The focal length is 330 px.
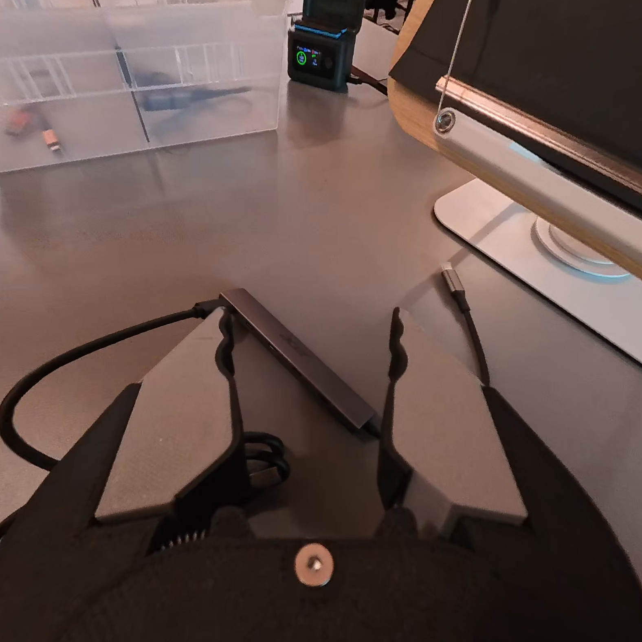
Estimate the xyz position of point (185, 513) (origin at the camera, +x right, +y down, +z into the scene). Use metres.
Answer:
(-0.026, 0.037, 0.060)

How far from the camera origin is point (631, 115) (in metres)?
0.168

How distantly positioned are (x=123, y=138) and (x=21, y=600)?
14.23 inches

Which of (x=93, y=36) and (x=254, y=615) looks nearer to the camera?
(x=254, y=615)

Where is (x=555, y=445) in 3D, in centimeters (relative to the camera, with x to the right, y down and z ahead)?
(13.5, 7.2, 18.9)

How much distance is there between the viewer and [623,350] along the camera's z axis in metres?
0.234

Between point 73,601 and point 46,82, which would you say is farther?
point 46,82

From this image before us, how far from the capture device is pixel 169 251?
0.249 meters

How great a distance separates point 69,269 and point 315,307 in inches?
6.98

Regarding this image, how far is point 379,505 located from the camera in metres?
0.161

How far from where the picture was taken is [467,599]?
44mm

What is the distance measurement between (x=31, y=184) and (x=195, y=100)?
159 mm

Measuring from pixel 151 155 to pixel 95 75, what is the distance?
2.69 inches

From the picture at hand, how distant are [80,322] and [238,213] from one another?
0.476ft

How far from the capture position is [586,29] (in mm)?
175

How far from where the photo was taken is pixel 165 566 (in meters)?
0.047

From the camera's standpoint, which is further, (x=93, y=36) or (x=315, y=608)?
(x=93, y=36)

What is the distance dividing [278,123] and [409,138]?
0.148 metres

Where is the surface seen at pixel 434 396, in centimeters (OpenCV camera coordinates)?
(3.0, 2.0, 8.6)

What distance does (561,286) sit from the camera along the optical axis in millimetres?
262

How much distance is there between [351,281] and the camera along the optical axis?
0.819 feet
